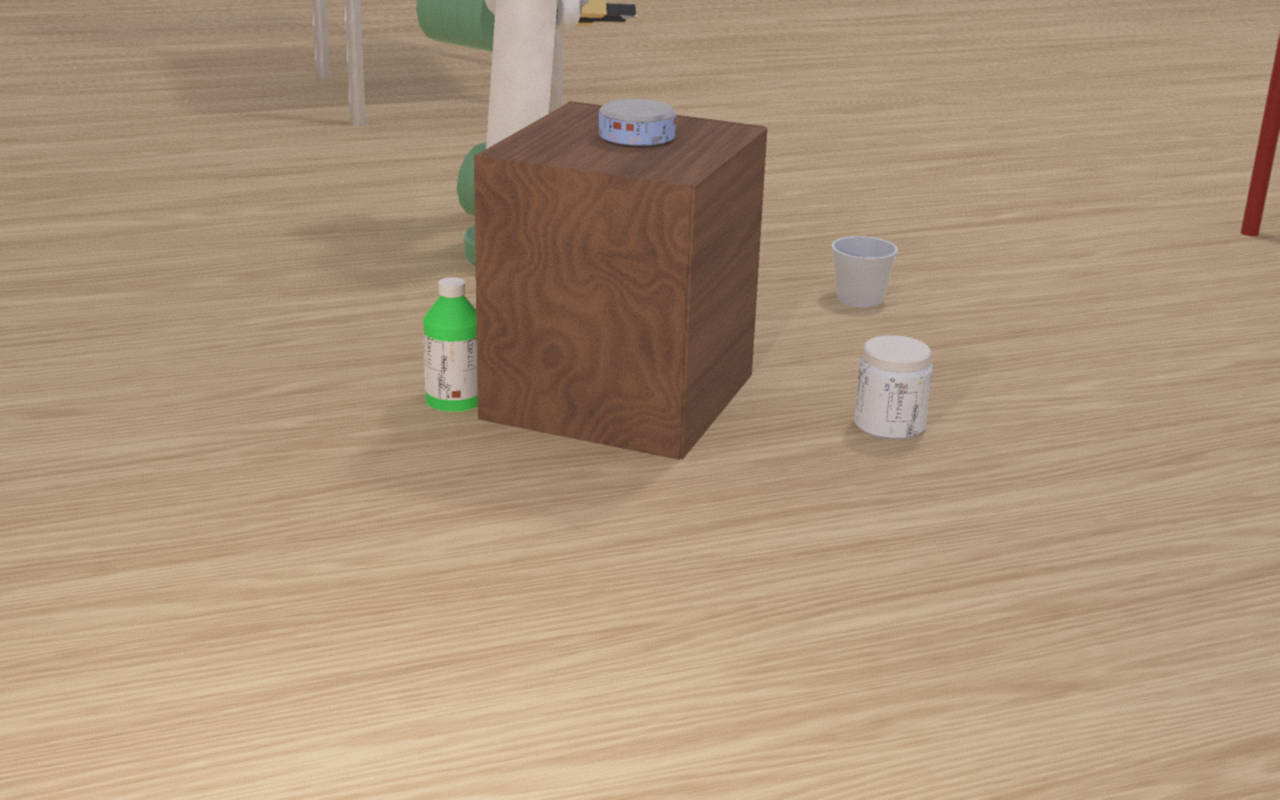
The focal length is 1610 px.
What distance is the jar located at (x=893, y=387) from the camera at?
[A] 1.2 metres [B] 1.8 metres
[B]
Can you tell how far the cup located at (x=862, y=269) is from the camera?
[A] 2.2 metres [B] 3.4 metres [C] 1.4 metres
[A]
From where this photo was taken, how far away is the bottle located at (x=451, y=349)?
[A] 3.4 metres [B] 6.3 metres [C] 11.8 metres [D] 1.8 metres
[D]
